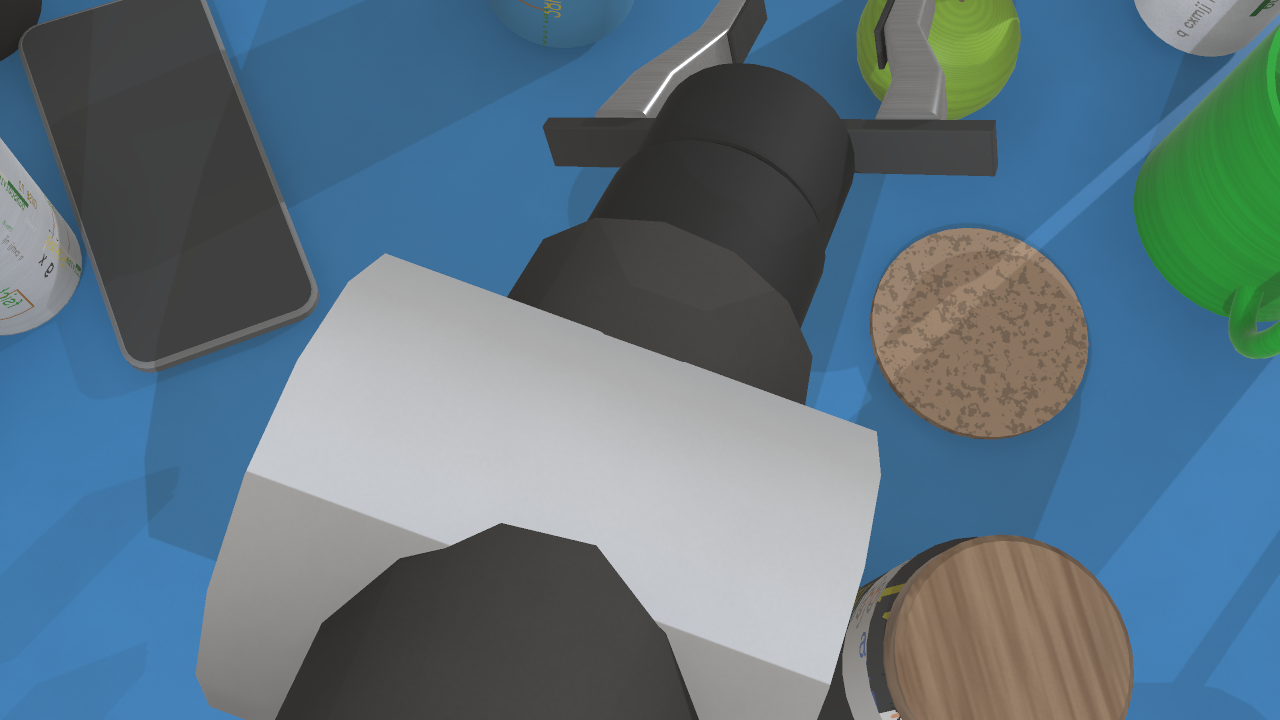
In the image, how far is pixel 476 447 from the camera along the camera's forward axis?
9.22 inches

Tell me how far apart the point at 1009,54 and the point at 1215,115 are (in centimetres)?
7.8

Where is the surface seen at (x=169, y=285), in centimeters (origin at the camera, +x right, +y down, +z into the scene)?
(-17.4, -2.8, 48.8)

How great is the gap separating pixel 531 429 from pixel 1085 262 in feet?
1.192

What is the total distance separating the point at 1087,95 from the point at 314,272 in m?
0.330

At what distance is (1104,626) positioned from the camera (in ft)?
1.115

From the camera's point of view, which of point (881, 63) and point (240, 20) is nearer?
point (881, 63)

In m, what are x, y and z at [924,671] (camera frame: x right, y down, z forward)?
(0.072, 0.079, 0.332)

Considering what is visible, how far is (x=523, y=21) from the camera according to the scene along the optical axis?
1.723ft

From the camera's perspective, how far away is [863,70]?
52.5cm

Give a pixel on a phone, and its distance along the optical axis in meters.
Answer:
[167, 179], 0.500 meters

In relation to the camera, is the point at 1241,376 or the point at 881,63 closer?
the point at 881,63

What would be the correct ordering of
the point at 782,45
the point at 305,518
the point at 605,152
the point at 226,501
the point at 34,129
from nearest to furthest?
the point at 305,518
the point at 605,152
the point at 226,501
the point at 34,129
the point at 782,45

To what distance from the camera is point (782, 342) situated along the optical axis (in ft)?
0.968

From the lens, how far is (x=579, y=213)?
20.52 inches

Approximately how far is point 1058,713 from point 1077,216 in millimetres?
268

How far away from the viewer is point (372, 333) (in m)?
0.244

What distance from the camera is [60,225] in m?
0.470
